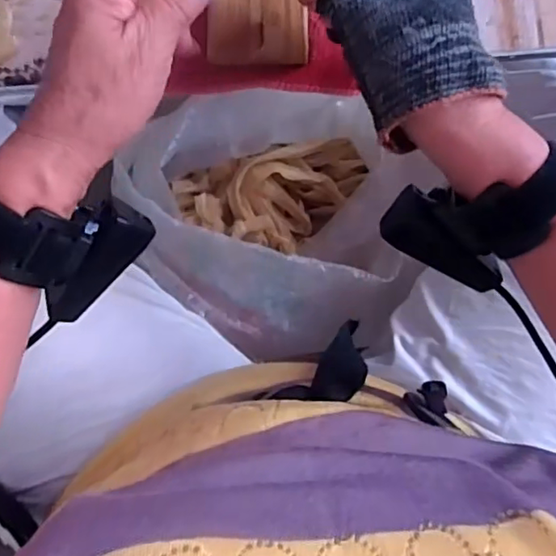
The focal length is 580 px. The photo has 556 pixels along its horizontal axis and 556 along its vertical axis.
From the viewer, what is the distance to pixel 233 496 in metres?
0.241

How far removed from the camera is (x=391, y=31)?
0.240 meters

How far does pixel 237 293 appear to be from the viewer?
0.580 metres

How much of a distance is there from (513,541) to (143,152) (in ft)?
1.702

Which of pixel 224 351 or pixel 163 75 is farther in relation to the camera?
pixel 224 351

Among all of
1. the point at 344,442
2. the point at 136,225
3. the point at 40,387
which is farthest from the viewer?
the point at 40,387

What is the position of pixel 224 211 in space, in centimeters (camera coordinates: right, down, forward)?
(-6.2, -8.1, 67.9)

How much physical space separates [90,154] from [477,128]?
0.585 feet

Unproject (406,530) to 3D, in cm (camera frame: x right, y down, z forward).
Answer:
(4.9, 9.3, 22.8)

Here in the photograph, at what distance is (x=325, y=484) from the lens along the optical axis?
0.249 meters

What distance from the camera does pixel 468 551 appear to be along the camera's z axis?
0.217 metres

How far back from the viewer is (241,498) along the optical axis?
0.240 m

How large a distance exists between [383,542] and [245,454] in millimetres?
75

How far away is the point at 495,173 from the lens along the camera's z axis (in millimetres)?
256

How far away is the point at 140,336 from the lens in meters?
0.465

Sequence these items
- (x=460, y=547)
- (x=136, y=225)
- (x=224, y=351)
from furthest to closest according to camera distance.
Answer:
(x=224, y=351) → (x=136, y=225) → (x=460, y=547)

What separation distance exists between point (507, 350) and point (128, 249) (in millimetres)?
280

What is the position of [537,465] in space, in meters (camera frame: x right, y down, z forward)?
(0.114, 0.080, 0.259)

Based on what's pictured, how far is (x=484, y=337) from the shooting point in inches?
17.15

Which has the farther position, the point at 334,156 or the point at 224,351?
the point at 334,156

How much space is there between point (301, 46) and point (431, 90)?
4.79 inches

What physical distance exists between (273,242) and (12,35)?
37.0 centimetres

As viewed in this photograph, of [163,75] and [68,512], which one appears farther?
[163,75]
